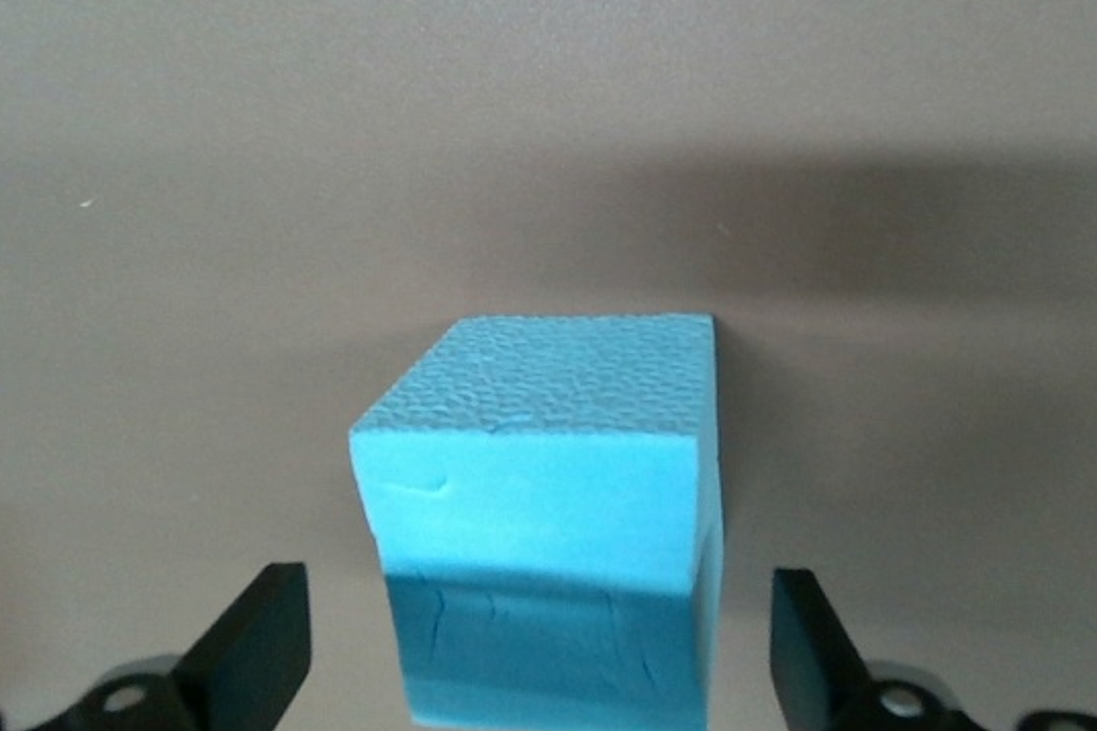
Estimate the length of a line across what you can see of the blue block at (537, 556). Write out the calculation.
True span ≈ 8.7 cm
Edges: (535, 316), (539, 729)
Apparent span = √((539 − 535)² + (729 − 316)²) = 413 px
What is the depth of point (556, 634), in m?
0.146
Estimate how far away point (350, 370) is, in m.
0.204
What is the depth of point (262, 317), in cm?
20.4
